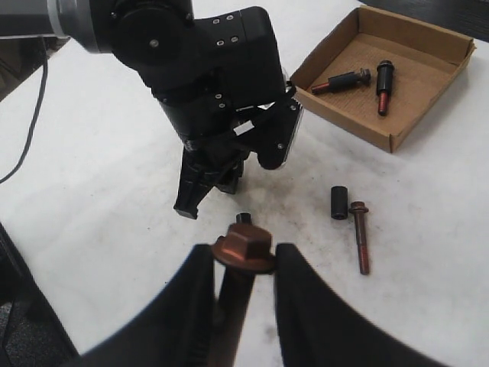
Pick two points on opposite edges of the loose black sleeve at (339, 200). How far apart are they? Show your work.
Actual span: about 3.7 cm
Edge pixels: (339, 186), (339, 219)
Apparent span = 219 - 186 = 33 px
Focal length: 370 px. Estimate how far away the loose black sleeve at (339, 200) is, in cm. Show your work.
Distance = focal length * actual span / apparent span = 370 * 3.7 / 33 = 41.5 cm
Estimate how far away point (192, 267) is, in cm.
9.7
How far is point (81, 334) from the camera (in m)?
0.453
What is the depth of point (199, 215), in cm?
47.8
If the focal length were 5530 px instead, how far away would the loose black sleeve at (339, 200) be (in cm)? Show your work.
Distance = focal length * actual span / apparent span = 5530 * 3.7 / 33 = 620.0 cm
